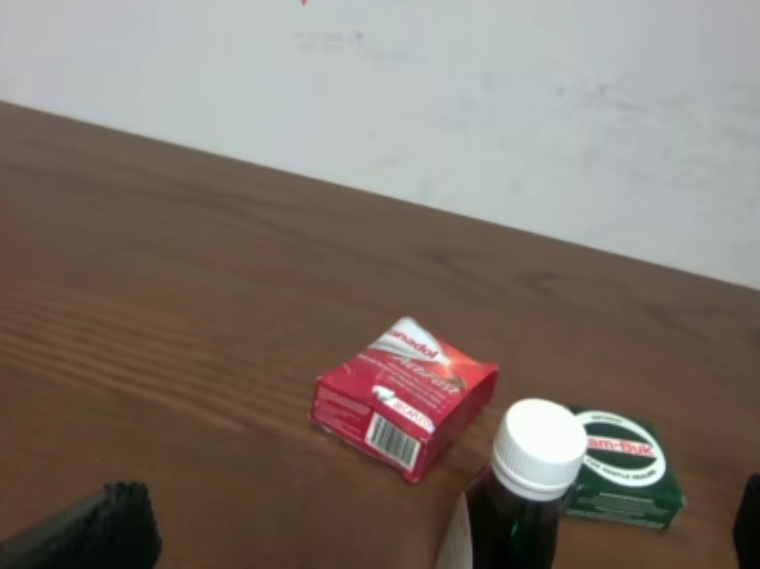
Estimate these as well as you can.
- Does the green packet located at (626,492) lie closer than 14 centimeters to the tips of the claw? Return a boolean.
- false
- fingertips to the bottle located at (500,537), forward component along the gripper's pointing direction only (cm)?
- 8.4 centimeters
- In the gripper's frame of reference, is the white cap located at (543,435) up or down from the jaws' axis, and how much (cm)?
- 6.0 centimeters down
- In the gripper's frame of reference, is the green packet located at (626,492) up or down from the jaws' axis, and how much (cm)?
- 15.9 centimeters down
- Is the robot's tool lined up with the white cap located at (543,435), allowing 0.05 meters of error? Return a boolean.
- false
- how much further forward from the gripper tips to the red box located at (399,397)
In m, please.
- 0.191 meters
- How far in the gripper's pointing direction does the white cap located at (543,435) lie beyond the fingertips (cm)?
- 9.2 centimeters
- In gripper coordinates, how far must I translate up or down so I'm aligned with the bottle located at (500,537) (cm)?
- 9.9 centimeters down
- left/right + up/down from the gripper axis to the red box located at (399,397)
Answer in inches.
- 0.7 inches left and 4.6 inches down
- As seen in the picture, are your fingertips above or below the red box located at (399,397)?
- below
